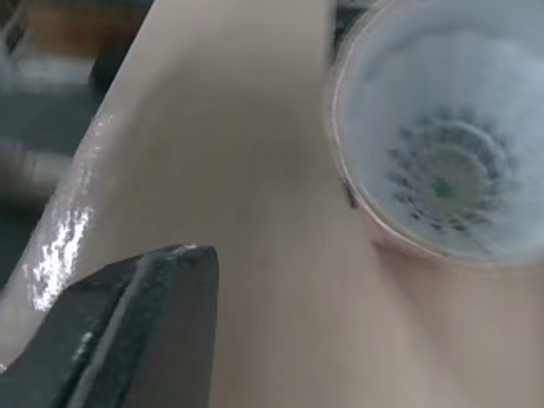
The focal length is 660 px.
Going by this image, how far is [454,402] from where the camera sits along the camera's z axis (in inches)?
8.87

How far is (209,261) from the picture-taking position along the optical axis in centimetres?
9.9

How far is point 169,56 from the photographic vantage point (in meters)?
0.377

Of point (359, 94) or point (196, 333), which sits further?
point (359, 94)

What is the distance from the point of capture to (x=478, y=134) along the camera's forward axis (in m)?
0.189

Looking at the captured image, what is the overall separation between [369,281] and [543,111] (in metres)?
0.112

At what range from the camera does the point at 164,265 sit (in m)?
0.083

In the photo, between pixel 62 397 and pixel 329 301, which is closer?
pixel 62 397

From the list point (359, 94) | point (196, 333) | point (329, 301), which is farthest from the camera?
point (329, 301)

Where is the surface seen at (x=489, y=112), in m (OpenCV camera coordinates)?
(0.064, -0.027, 0.185)

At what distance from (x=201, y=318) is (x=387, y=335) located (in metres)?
0.166

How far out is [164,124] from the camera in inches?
13.18

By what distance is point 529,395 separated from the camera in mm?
224

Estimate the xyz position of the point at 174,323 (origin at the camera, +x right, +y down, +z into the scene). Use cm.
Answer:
(-1.1, 1.4, 7.9)

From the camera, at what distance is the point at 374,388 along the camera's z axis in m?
0.231

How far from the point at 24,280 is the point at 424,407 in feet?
0.532

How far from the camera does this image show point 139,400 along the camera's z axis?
67 millimetres

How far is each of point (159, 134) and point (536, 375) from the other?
20.6 centimetres

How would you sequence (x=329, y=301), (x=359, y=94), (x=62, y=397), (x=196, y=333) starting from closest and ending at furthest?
(x=62, y=397) → (x=196, y=333) → (x=359, y=94) → (x=329, y=301)

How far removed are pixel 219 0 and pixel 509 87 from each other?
0.273 meters

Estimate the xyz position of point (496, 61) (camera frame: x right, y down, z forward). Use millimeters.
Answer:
(63, -40, 176)

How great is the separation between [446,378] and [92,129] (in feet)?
0.682
